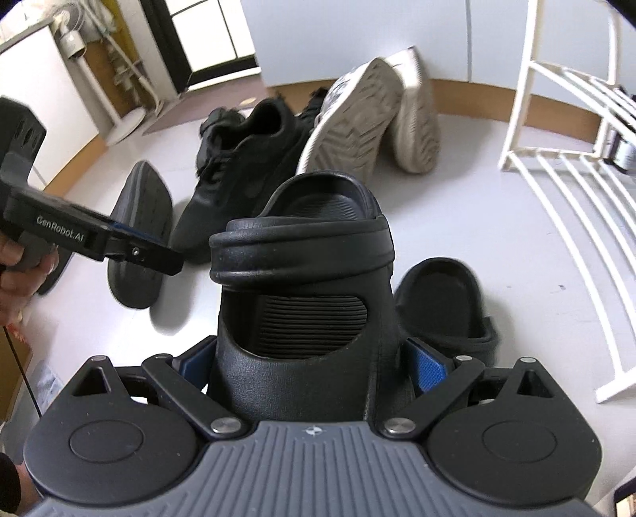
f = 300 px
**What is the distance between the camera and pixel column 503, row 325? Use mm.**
274mm.

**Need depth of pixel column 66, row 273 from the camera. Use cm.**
51.3cm.

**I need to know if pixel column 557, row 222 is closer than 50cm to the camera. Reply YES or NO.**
YES.

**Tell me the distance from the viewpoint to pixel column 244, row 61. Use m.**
1.014m.

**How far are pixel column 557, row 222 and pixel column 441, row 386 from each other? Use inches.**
14.7in.

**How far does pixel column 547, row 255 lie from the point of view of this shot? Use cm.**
30.9cm.

